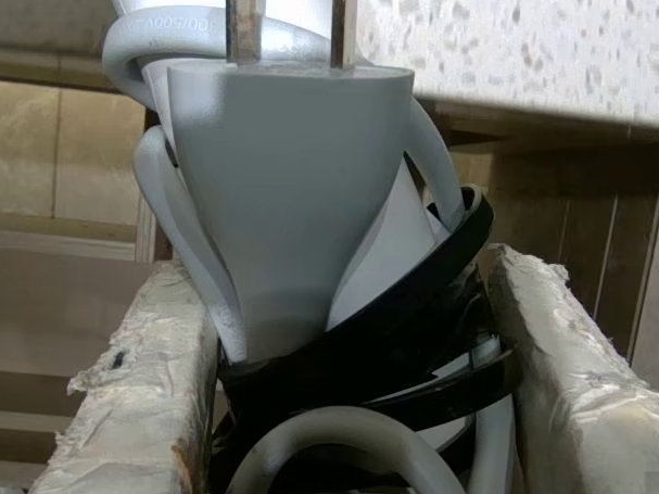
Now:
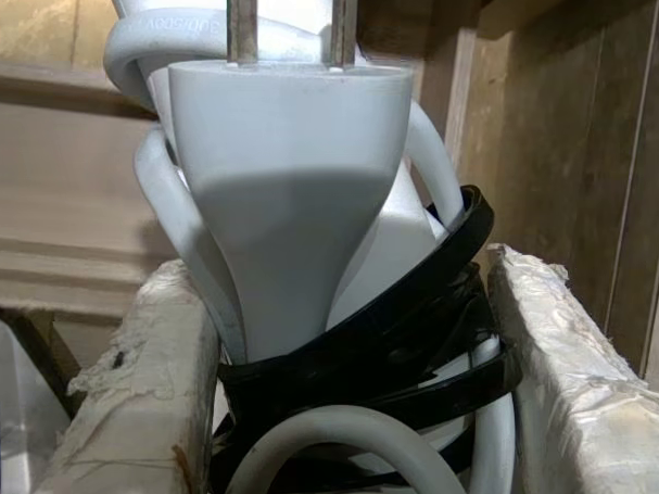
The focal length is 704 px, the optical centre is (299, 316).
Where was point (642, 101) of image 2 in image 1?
[598, 295]
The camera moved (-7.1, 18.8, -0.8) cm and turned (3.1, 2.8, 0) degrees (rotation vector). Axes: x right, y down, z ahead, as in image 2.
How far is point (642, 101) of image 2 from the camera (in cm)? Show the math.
Match in image 1: (598, 295)
Lens distortion: small
With the camera's turn undone = (598, 295) rotated by (-3.1, -2.8, 0) degrees = (558, 333)
Disparity in y = 333 - 101 = 232 px
Pixels from centre = 333 - 316 = 17 px
Depth = (focal length * move down - pixels from centre * move ahead) / disparity = (704 * 18.8 - 17 * (-0.8)) / 232 = (13235.2 - (-13.6)) / 232 = 13248.8 / 232 = 57.1 cm
